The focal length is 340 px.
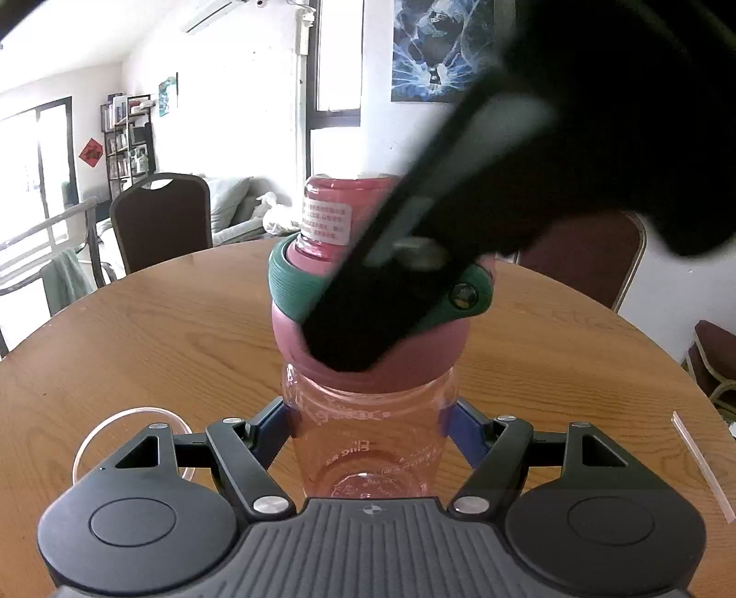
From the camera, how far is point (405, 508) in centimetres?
6.1

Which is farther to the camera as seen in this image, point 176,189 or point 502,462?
point 176,189

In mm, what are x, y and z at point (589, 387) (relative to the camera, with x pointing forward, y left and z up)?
(319, -229, -65)

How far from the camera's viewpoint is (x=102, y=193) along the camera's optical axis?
3.67m

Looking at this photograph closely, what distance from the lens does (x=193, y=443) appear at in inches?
3.65

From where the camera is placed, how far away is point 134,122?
3.08m

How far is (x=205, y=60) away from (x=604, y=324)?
3.45 m

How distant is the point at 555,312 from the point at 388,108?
4.901 ft

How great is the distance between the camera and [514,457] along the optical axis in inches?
3.18

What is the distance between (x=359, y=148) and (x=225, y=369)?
1.81m

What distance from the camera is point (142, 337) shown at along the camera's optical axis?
370 mm

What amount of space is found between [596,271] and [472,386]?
809mm

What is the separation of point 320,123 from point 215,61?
1417 mm

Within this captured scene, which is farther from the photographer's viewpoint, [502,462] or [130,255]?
[130,255]

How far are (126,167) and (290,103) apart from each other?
3.14m

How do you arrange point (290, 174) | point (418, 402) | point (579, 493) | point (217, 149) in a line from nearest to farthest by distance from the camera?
1. point (579, 493)
2. point (418, 402)
3. point (290, 174)
4. point (217, 149)

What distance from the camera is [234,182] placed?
2.22m

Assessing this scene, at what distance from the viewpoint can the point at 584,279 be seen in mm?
903

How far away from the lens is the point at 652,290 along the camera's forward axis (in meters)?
1.15

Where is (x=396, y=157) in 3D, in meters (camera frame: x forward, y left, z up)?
(1.593, -0.098, 0.858)

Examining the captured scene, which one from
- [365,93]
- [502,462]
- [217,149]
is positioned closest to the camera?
[502,462]

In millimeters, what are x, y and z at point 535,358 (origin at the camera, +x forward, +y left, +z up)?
(366, -181, -35)
